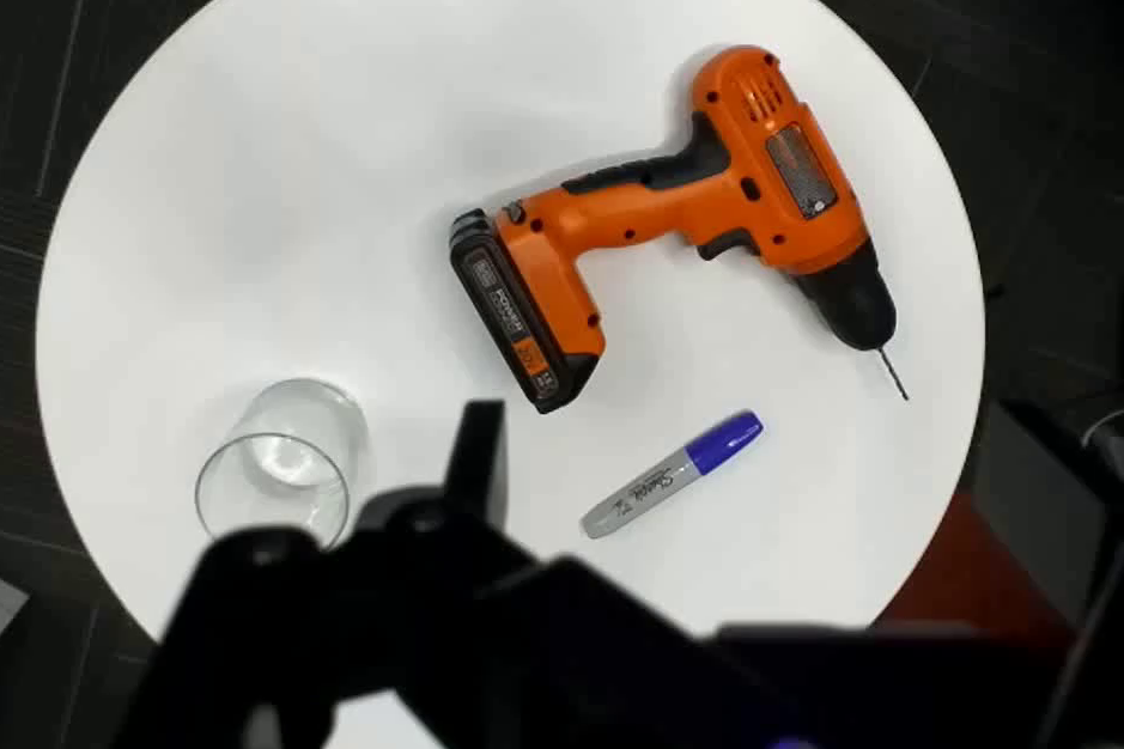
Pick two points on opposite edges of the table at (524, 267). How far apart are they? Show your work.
Real size: about 56.6 cm
Endpoints: (42, 274), (977, 262)
Size in the image = sqrt((977 - 42)^2 + (274 - 262)^2) = 935 px
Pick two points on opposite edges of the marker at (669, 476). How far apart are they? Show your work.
Real size: about 13.5 cm
Endpoints: (586, 532), (758, 418)
Size in the image = sqrt((758 - 586)^2 + (532 - 418)^2) = 206 px
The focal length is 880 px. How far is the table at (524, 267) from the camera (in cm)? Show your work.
Depth = focal length * real size / size in the image = 880 * 56.6 / 935 = 53.3 cm
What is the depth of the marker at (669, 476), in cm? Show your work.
Depth = focal length * real size / size in the image = 880 * 13.5 / 206 = 57.7 cm
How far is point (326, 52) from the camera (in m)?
0.489
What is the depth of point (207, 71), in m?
0.487
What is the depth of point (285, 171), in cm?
50.7
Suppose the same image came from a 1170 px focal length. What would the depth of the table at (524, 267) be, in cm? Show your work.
Depth = focal length * real size / size in the image = 1170 * 56.6 / 935 = 70.8 cm
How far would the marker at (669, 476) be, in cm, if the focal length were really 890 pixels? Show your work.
Depth = focal length * real size / size in the image = 890 * 13.5 / 206 = 58.3 cm
